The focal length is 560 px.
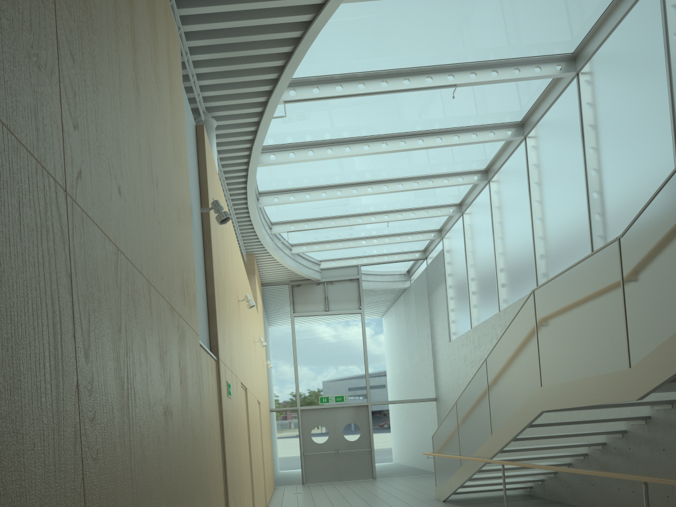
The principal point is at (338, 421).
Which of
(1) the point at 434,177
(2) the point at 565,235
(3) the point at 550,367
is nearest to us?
(3) the point at 550,367

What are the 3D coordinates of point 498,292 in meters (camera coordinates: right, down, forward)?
(3.10, -2.51, 10.88)

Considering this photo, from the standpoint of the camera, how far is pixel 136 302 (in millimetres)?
2268

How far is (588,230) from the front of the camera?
7548mm

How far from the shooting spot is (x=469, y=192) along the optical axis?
11.9 m

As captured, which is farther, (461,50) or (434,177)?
(434,177)

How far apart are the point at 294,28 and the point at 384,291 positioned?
10522 mm

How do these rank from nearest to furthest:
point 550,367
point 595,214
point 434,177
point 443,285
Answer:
1. point 550,367
2. point 595,214
3. point 434,177
4. point 443,285

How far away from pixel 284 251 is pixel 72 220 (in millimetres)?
12308

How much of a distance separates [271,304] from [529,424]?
10825 millimetres

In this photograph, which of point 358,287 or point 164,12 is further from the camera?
point 358,287

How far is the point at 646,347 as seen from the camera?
4.02m

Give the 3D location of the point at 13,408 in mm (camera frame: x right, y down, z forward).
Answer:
(-694, -27, 1200)

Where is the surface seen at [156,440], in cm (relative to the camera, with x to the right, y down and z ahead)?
(-79, 8, 243)

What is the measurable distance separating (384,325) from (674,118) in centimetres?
1033

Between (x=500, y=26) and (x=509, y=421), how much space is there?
471 cm

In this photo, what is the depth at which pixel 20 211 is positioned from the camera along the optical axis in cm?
130

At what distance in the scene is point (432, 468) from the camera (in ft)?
52.0

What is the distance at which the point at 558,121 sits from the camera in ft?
26.7

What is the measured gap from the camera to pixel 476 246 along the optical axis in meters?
11.9

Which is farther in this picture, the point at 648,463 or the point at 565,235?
the point at 565,235

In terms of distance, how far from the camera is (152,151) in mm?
2746

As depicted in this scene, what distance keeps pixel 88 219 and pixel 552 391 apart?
4.70 metres
